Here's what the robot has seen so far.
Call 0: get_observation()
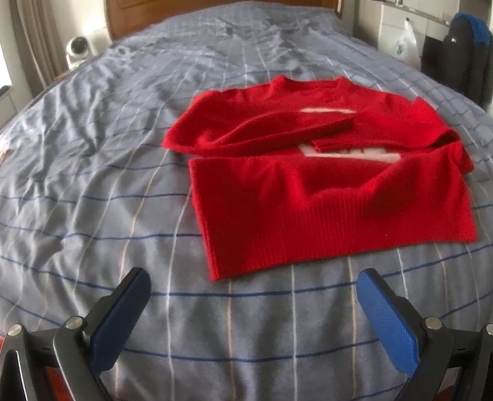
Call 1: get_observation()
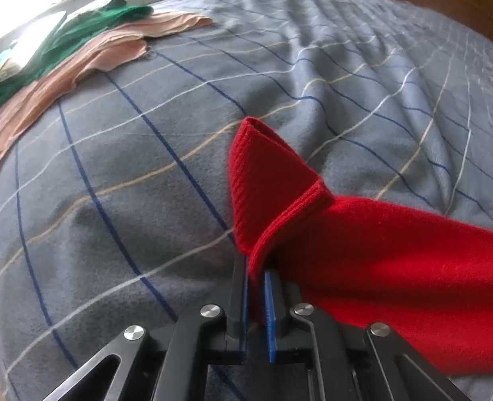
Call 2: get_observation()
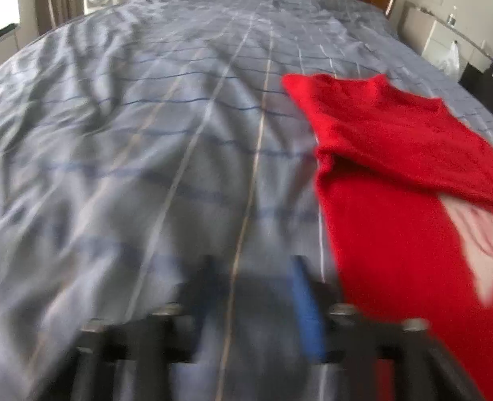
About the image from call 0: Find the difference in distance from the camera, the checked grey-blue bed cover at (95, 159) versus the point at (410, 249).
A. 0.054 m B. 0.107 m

B

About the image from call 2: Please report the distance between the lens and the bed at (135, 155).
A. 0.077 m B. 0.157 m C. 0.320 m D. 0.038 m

B

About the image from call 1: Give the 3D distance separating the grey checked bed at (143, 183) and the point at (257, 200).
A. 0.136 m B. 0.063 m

B

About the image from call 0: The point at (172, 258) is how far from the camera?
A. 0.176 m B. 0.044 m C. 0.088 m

A

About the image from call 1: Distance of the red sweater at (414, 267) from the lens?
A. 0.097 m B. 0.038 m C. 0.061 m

A

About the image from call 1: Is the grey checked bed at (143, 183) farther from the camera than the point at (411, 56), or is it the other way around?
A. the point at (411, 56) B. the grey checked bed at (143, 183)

A

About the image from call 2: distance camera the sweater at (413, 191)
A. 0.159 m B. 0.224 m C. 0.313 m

A

